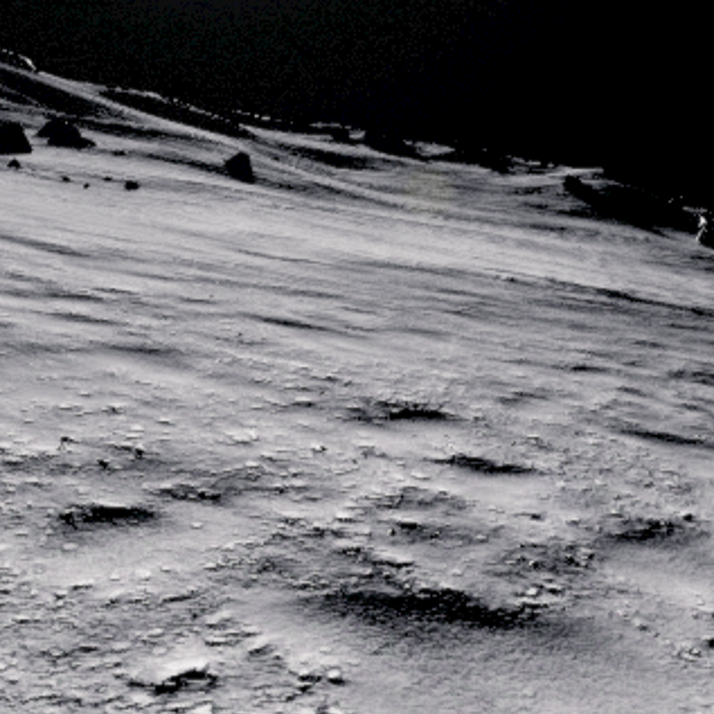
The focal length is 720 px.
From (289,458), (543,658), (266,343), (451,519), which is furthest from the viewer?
(266,343)

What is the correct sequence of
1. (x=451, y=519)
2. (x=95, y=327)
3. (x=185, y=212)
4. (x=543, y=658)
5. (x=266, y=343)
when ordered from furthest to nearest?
(x=185, y=212) > (x=266, y=343) > (x=95, y=327) > (x=451, y=519) > (x=543, y=658)

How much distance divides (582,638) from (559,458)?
2418mm

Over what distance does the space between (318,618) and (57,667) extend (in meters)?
0.82

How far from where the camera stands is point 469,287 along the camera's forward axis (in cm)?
1572

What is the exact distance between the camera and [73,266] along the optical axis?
379 inches

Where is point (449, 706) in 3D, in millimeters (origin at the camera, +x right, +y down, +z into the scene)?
(304, 1084, 2276)

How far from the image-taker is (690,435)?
250 inches

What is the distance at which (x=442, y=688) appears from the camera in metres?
2.36

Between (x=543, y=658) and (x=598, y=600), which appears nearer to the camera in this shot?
(x=543, y=658)

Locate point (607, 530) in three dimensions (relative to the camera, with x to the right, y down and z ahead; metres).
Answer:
(1.41, 0.97, 3.88)

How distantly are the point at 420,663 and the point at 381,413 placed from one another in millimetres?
3070

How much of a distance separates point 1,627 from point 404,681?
4.02 feet

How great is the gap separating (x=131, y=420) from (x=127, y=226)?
1200 cm

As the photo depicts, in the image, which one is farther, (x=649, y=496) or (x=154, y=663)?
(x=649, y=496)

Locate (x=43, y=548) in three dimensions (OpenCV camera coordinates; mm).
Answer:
(-1104, 693, 2914)

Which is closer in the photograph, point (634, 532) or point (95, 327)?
point (634, 532)

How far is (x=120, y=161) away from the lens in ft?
130

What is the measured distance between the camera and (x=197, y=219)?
773 inches

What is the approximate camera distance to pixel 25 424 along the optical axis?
4154 mm

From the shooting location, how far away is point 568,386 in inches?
300

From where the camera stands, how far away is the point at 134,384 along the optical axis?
5217mm

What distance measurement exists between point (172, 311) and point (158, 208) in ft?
45.2
